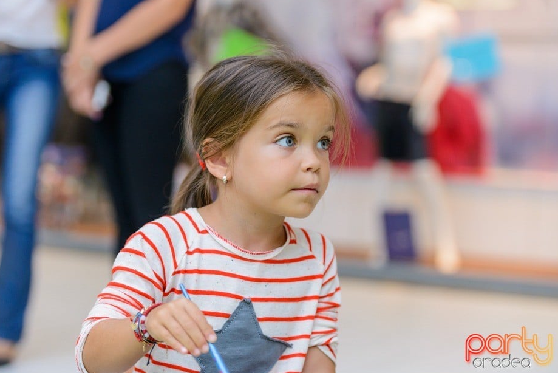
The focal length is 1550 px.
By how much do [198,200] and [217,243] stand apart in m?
0.32

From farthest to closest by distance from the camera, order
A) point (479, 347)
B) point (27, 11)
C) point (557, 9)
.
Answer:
1. point (557, 9)
2. point (27, 11)
3. point (479, 347)

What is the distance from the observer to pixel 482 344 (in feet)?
10.1

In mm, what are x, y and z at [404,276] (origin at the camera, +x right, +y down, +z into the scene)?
(609, 434, 7521)

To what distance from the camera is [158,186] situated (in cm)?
375

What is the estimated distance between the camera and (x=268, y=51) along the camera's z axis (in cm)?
273

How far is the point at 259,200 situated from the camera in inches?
89.8

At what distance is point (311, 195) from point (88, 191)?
856 centimetres

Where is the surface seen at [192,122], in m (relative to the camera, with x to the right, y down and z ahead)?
(-0.14, -0.10, 2.52)

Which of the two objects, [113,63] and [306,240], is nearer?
[306,240]

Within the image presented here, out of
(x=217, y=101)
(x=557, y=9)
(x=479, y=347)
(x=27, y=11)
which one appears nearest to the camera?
(x=217, y=101)

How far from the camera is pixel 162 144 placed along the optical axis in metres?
3.74

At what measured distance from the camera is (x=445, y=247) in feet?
26.7

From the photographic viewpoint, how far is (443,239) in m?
8.17

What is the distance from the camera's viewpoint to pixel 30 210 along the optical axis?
14.2 ft

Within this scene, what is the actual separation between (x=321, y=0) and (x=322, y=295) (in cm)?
688

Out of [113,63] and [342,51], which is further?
[342,51]

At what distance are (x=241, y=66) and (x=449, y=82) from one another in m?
6.34

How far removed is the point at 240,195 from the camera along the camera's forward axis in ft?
7.80

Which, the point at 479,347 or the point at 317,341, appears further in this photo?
the point at 479,347

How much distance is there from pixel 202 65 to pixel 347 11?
3.16 ft

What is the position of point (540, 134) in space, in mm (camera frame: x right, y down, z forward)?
(1427, -284, 8489)

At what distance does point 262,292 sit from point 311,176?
215 mm
